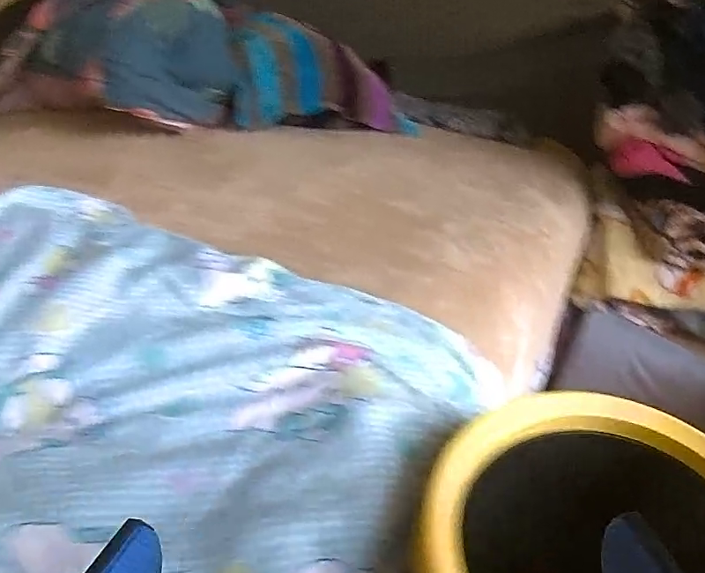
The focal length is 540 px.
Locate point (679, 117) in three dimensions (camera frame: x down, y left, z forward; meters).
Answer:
(-0.336, -0.585, 0.835)

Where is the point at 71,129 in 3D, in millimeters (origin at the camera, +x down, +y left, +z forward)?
(-382, 633, 1089)

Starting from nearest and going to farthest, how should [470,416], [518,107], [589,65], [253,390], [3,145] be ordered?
1. [253,390]
2. [470,416]
3. [3,145]
4. [589,65]
5. [518,107]

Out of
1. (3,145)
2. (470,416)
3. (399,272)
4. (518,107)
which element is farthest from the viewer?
(518,107)

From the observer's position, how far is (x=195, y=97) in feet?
3.40

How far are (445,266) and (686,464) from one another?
33.1 centimetres

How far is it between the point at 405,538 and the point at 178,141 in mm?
919

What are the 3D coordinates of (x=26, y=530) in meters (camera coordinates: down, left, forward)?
(0.109, 0.159, 0.206)

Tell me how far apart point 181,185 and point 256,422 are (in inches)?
21.23

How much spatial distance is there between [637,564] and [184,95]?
3.611 ft

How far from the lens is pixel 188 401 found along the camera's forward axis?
13.12 inches

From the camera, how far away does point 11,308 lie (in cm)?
38.9

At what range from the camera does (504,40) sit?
139.8 centimetres

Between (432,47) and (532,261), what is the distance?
41.69 inches

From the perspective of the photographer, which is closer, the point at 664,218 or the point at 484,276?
the point at 484,276

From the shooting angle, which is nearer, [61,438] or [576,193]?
[61,438]

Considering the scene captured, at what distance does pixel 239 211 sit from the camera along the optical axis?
690mm

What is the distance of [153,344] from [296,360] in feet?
0.34

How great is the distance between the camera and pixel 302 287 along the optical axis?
474 mm

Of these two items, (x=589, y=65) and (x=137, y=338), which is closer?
(x=137, y=338)

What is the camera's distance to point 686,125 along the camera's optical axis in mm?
825

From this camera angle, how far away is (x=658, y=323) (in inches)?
36.46

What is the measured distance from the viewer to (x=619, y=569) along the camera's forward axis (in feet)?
0.29
